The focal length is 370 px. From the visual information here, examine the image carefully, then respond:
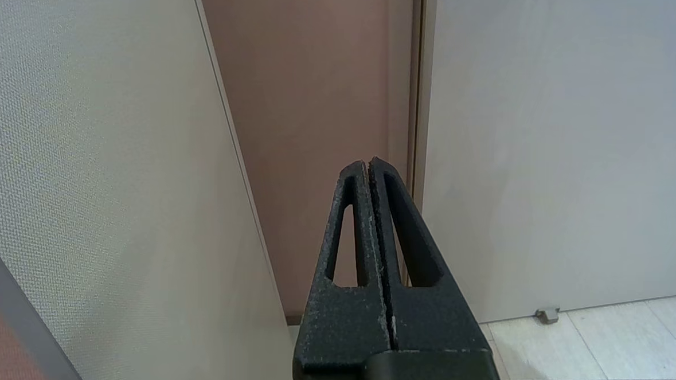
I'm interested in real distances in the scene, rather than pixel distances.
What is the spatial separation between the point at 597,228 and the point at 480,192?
0.275 metres

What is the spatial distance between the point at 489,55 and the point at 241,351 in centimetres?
54.3

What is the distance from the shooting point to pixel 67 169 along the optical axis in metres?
0.215

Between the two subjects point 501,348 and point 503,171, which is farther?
point 501,348

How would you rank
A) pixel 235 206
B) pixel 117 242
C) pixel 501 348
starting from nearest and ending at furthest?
pixel 117 242 < pixel 235 206 < pixel 501 348

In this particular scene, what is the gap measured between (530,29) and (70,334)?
60.3 centimetres

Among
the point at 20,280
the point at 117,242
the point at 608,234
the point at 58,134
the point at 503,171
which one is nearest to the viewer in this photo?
the point at 20,280

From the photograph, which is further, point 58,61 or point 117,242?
point 117,242

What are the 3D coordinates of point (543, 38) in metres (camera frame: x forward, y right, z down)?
(0.524, 0.289, -0.214)

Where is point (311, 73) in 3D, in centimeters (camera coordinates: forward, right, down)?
(62.0, -4.5, -19.4)

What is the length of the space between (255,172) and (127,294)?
483 mm

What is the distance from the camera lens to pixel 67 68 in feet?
0.727

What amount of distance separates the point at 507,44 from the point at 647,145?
32.7 centimetres

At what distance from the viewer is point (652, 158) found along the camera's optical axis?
0.647 metres

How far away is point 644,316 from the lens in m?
0.880

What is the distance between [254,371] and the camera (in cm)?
55.6

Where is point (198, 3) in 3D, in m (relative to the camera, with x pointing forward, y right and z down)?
(0.464, -0.176, -0.235)

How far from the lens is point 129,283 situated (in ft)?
0.866

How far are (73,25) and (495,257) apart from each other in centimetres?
77.8

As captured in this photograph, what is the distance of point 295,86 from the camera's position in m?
0.632

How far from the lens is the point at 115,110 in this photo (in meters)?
0.268

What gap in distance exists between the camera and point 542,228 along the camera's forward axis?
736 millimetres

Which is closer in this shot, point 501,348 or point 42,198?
point 42,198
